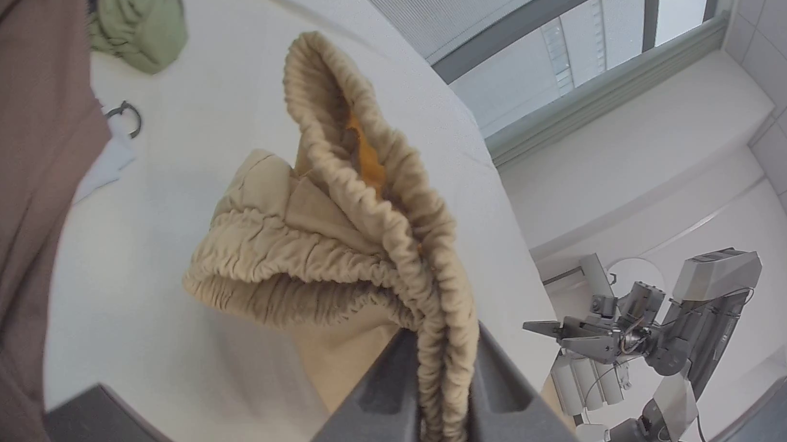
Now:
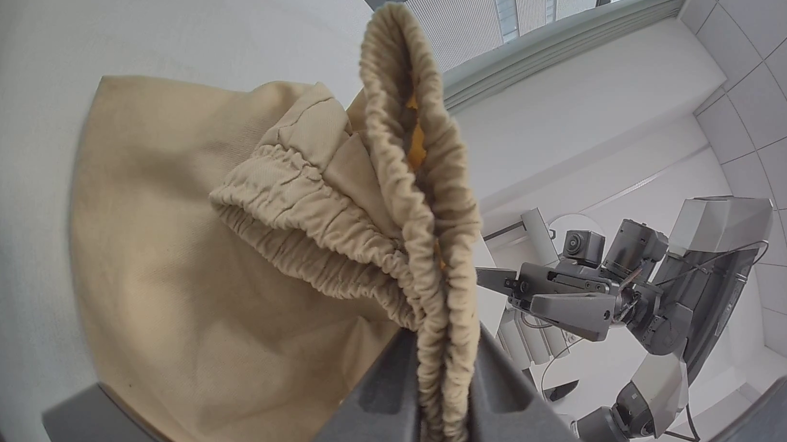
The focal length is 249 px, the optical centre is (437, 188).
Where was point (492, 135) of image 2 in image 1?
[552, 183]
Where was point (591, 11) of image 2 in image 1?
[639, 57]
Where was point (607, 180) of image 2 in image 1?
[667, 222]
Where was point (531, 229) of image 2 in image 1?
[589, 274]
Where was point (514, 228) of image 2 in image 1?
[572, 273]
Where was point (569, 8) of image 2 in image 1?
[618, 57]
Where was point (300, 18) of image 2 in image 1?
[408, 117]
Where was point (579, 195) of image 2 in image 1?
[639, 238]
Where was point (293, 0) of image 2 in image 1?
[400, 101]
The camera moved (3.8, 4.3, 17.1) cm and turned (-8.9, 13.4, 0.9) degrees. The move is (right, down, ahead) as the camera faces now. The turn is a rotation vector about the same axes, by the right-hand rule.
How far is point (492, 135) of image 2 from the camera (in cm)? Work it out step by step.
Same point in image 1: (552, 183)
Lens distortion: small
With the camera's turn undone = (552, 183) rotated by (8.9, -13.4, -0.9) degrees = (488, 144)
Shift in y = 144 - 135 = 9 px, too small to triangulate
Depth by eye ≈ 193.9 cm
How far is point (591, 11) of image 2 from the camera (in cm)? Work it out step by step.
Same point in image 1: (639, 57)
Lens distortion: too large to triangulate
Depth by eye ≈ 140.4 cm
